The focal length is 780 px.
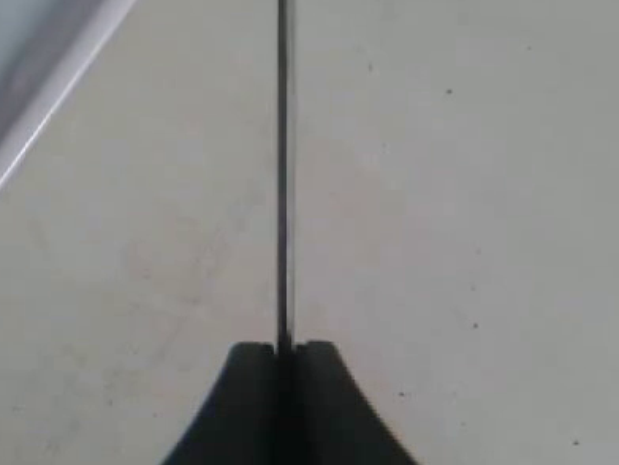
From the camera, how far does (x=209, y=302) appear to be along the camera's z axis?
21.6cm

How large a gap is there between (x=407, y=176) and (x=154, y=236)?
7.3cm

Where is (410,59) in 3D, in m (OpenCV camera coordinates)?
(0.029, -0.049, 0.220)

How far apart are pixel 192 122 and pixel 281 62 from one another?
0.099ft

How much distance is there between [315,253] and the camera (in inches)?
8.59

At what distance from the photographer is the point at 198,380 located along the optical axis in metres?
0.216

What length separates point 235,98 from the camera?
215 mm

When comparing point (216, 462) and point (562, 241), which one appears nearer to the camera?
point (216, 462)

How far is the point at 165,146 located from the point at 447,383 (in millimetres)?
102

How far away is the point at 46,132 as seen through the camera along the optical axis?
21.0cm

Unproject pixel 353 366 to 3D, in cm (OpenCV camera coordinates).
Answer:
(1.2, 3.7, 22.0)

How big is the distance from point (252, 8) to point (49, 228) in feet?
0.272

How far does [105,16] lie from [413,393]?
13.3 cm

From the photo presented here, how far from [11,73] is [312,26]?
0.084 m

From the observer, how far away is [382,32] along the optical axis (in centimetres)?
21.9

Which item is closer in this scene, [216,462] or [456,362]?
[216,462]

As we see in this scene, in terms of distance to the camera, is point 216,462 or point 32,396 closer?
point 216,462

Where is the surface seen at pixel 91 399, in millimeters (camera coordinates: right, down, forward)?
(-59, 45, 214)

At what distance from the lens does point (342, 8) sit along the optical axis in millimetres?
218

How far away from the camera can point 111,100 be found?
21.2cm

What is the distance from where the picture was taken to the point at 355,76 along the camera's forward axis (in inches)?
8.59
